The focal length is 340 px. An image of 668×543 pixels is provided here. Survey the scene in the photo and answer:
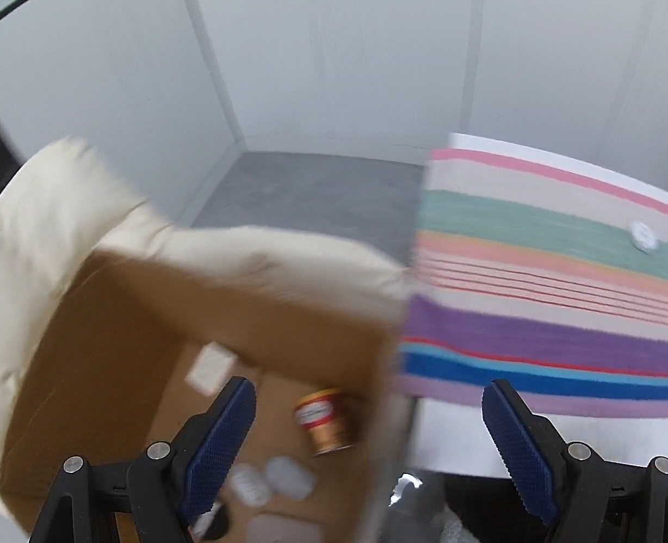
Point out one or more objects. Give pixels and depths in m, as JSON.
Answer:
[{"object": "cardboard box", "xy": [115, 339], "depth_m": 0.304}, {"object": "can", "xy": [324, 421], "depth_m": 0.309}]

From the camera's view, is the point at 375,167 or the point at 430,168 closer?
the point at 430,168

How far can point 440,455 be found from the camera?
0.28 metres

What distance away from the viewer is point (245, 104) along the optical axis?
3.776 ft

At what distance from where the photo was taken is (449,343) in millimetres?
337

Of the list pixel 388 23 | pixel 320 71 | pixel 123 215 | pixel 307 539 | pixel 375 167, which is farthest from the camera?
pixel 375 167

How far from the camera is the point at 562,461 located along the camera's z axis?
58 mm

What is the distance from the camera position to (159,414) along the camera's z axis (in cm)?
37.4

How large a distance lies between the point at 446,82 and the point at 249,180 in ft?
2.62

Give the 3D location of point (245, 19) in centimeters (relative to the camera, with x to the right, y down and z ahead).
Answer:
(-30.7, -81.5, 82.9)

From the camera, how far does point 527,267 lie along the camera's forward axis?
0.38 meters

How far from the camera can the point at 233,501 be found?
0.30 meters

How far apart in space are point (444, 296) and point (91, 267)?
1.251 ft

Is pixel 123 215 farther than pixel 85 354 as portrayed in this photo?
Yes

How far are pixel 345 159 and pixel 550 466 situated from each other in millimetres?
1264

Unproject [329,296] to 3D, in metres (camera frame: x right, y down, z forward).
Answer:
(-0.005, 0.027, 0.368)

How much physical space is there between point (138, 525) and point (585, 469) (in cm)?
10.2

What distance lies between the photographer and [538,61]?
66.1 cm
